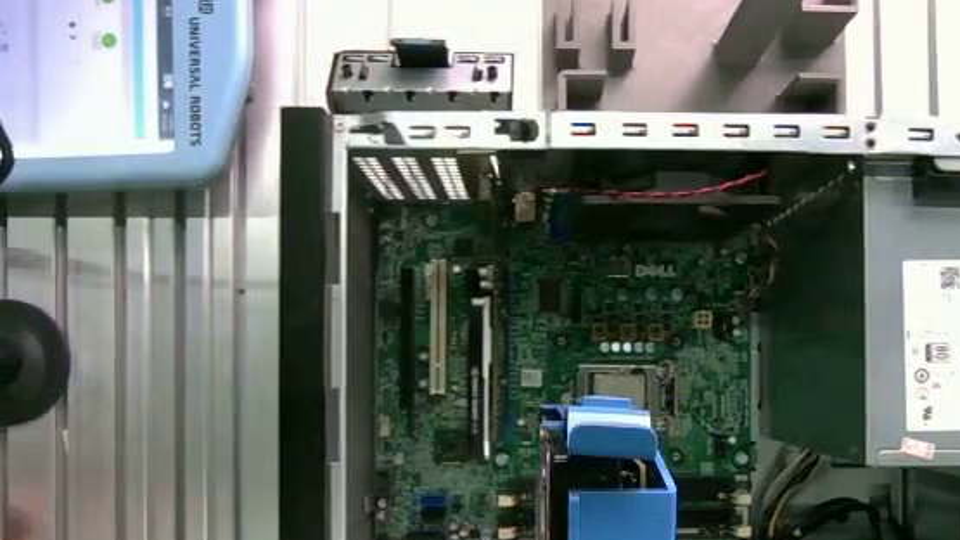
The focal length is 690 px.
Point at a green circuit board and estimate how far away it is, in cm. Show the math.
Location: (625, 324)
Edges: (377, 381), (749, 381)
Span in pixels = 749 - 377 = 372 px
Real span: about 24.2 cm
Depth = focal length * real span / span in pixels = 690 * 24.2 / 372 = 44.9 cm
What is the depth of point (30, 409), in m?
0.447
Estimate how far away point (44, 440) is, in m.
0.452
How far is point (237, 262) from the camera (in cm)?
45.9
